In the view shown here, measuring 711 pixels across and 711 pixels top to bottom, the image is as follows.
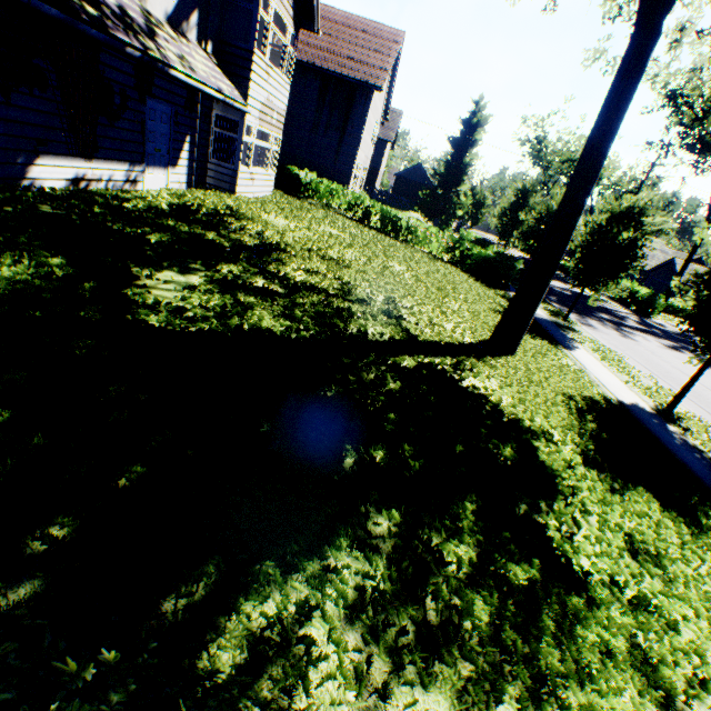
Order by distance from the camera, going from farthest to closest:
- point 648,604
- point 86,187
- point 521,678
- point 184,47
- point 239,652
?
point 184,47 → point 86,187 → point 648,604 → point 521,678 → point 239,652

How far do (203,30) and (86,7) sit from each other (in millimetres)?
5876

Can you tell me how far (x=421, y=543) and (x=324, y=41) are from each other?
2930cm

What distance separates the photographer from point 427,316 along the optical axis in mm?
9961

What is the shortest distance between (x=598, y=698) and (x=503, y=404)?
4.65 m

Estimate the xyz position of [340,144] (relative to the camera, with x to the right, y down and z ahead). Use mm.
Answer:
(-987, -13852, 23391)

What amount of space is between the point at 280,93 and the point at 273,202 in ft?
13.3

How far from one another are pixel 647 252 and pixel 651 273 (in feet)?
26.6

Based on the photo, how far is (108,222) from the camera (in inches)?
260

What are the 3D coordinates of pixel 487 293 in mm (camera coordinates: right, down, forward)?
(6718, -3146, 18141)

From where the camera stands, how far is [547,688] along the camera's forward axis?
264 cm

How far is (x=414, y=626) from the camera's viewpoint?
8.50 feet

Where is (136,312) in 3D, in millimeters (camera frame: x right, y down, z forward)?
(-2700, -526, 4375)

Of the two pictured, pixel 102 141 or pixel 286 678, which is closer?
pixel 286 678

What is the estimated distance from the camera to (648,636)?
343cm

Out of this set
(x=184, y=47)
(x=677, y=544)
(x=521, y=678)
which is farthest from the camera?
(x=184, y=47)

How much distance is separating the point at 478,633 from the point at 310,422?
232cm

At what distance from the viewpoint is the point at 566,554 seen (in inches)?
150

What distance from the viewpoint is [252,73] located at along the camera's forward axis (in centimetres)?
1157

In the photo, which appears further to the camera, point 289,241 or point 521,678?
point 289,241

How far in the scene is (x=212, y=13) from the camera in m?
10.5

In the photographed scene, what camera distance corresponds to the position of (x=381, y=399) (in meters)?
4.93

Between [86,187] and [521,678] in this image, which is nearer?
[521,678]
